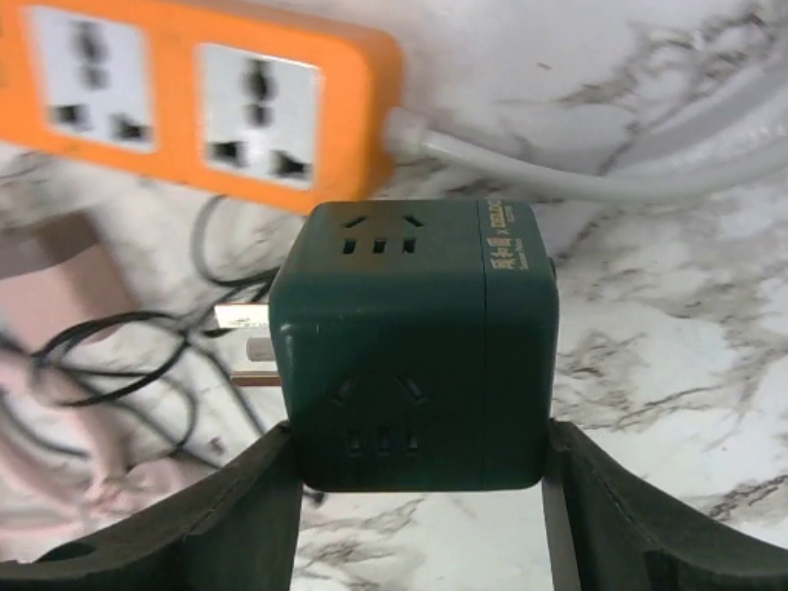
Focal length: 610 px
If the dark green socket cube at (414, 311) is to end up where the orange power strip is now, must it go left or right in the camera view?
A) left B) right
Answer: A)
Suppose the picture is mirrored top-to-bottom. Is the orange power strip then to the left or right of the dark green socket cube at (414, 311)?
A) right B) left
Answer: B)
